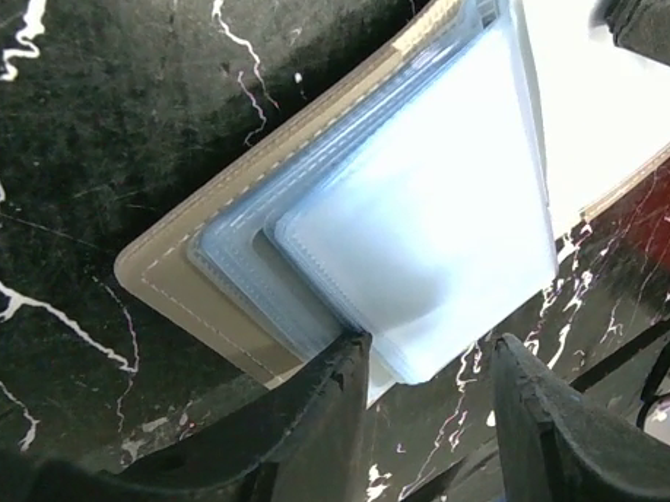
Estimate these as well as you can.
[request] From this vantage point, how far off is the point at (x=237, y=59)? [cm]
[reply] It's 10.1 centimeters away.
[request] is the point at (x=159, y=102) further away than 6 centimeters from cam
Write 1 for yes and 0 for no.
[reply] 1
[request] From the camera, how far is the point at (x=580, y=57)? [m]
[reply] Close to 0.140 meters.
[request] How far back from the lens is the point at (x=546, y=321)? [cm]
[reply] The camera is 23.7 centimeters from the point at (x=546, y=321).
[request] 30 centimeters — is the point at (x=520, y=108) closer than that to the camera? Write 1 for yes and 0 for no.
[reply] 1
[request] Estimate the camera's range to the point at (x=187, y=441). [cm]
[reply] Depth: 8.6 centimeters.
